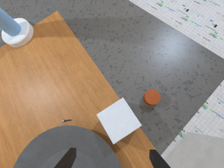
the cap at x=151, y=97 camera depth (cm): 28
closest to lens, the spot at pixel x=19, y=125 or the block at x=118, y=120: block at x=118, y=120
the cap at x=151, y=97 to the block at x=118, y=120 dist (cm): 9
